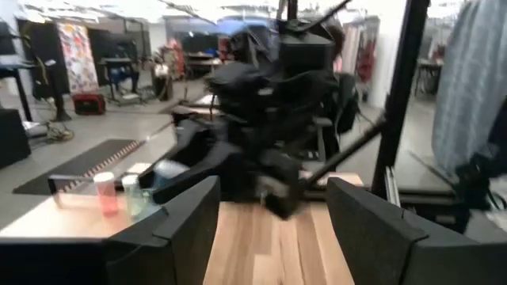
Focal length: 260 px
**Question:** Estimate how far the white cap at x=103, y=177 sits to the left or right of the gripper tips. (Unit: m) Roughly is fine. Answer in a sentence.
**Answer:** The lateral shift required before the jaws line up with the white cap at x=103, y=177 is 0.24 m to the left.

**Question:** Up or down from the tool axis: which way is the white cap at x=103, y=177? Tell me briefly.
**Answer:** Go down.

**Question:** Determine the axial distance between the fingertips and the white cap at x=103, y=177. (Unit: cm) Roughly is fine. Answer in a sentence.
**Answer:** For the fingertips to be even with the white cap at x=103, y=177, the arm must advance 24 cm.

